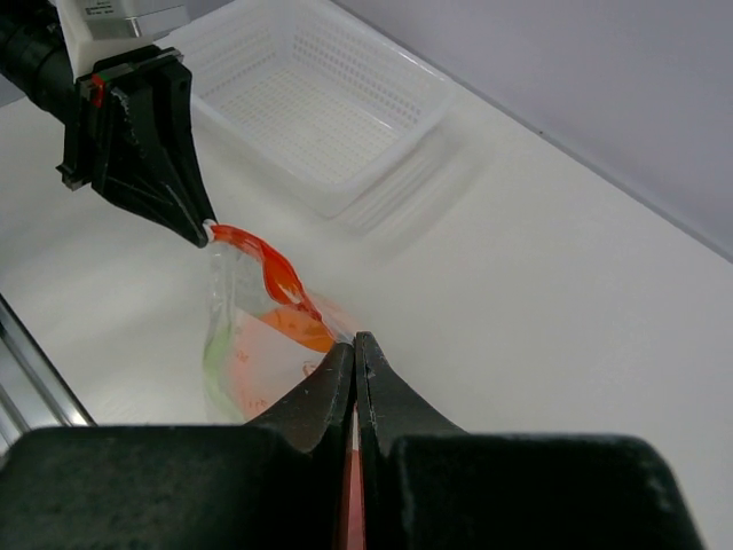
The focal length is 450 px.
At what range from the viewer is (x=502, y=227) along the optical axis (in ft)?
1.974

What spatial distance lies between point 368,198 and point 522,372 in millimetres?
295

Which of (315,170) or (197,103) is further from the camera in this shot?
(315,170)

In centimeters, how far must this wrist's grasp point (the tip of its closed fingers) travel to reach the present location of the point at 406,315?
38.0

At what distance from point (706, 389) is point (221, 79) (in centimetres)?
76.3

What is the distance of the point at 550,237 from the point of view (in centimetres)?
60.1

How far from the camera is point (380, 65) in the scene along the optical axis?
64.5cm

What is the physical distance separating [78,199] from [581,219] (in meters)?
0.671

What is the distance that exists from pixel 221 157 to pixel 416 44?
1.373 ft

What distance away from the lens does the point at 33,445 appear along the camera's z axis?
3.4 centimetres

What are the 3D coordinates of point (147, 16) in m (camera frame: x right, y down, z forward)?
(-0.116, -0.139, 0.235)

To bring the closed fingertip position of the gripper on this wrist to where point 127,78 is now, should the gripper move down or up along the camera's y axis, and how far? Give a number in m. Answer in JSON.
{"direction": "up", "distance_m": 0.138}

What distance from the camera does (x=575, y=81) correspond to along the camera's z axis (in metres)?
0.636

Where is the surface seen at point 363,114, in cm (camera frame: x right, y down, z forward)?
(-0.4, -25.1, 68.3)

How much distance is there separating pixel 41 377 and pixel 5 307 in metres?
0.102

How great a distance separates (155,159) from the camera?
0.294m

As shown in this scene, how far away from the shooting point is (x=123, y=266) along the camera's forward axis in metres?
0.528

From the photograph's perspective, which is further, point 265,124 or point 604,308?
point 265,124

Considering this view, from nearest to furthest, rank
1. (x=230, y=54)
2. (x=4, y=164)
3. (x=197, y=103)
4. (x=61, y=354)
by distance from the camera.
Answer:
(x=61, y=354) < (x=197, y=103) < (x=4, y=164) < (x=230, y=54)

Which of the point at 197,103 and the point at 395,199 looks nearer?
the point at 197,103

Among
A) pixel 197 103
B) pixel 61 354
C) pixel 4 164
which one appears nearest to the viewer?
pixel 61 354

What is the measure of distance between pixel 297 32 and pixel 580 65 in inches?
16.88

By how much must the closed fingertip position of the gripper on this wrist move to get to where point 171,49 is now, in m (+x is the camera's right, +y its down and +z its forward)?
(-0.124, -0.170, 0.141)

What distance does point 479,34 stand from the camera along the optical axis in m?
0.698

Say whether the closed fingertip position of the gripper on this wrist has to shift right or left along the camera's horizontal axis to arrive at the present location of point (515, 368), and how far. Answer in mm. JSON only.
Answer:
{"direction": "right", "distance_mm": 172}

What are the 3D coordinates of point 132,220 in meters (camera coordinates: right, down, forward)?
(-0.295, -0.073, 0.561)

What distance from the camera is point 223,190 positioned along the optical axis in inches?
23.40
